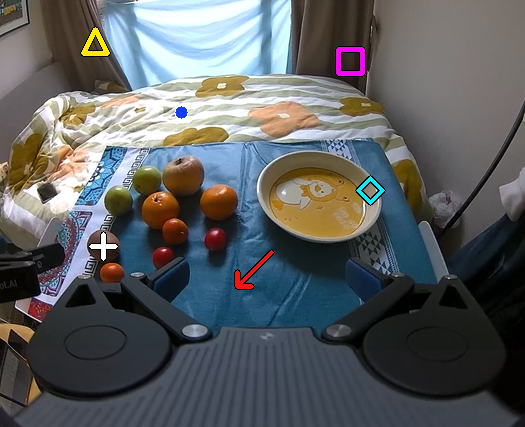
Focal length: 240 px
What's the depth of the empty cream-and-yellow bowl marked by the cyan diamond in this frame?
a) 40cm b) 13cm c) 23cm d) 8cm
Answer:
a) 40cm
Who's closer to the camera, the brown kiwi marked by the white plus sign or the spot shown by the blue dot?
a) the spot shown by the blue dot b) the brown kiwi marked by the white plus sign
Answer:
b) the brown kiwi marked by the white plus sign
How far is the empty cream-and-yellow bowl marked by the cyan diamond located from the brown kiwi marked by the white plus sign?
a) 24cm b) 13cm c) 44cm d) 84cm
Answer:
c) 44cm
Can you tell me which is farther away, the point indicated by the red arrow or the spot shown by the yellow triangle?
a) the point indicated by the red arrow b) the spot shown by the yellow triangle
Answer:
b) the spot shown by the yellow triangle
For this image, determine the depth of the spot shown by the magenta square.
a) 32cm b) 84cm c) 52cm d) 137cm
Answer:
d) 137cm
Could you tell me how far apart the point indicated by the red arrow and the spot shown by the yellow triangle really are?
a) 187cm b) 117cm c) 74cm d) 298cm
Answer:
a) 187cm
